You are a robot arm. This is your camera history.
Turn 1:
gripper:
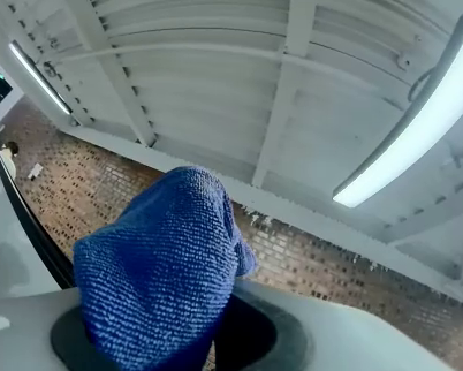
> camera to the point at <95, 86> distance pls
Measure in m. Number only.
1.51
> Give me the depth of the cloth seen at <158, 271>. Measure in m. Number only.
0.06
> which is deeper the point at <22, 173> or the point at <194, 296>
point at <22, 173>
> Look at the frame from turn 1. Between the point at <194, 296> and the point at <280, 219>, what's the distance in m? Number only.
1.74
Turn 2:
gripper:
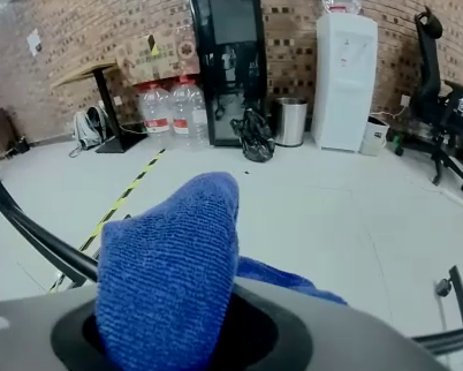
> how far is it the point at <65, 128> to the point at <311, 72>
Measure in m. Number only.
2.94
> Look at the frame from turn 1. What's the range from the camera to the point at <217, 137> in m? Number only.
1.72
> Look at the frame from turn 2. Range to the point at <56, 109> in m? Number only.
1.48
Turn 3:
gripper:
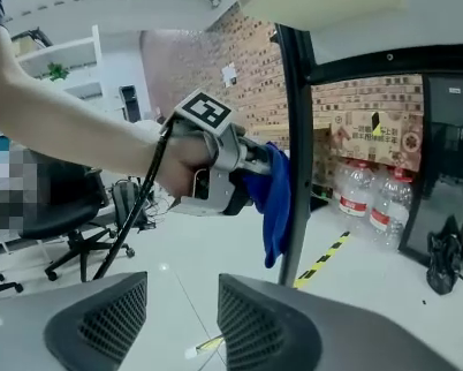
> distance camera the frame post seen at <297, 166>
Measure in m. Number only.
0.23
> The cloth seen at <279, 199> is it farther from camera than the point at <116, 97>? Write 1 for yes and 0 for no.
0
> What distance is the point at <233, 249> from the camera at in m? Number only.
1.11
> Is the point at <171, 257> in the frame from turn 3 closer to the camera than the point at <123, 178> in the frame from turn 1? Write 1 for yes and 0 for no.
1
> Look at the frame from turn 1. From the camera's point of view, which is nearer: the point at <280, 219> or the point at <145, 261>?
point at <145, 261>
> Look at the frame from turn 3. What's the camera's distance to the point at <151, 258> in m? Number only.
1.01
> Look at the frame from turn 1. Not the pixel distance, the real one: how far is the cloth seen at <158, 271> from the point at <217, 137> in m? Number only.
1.74
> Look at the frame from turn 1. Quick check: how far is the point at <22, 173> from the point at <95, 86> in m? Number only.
2.38
